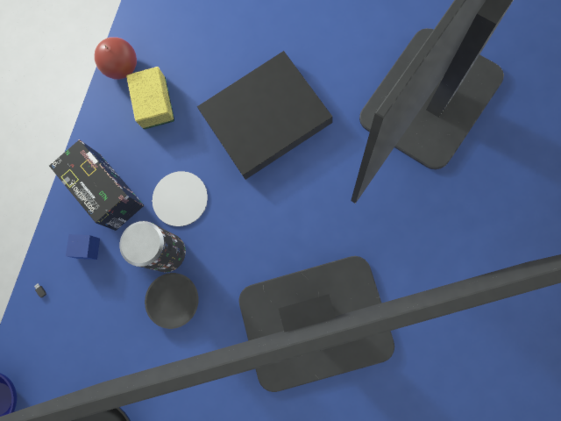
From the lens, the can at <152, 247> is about 682 mm away.
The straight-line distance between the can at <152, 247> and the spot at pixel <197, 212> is 143 mm.
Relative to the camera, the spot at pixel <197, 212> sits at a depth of 809 mm.
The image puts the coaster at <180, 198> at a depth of 817 mm.
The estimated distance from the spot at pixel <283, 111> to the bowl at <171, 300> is 367 mm.
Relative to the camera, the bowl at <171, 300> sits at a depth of 783 mm.
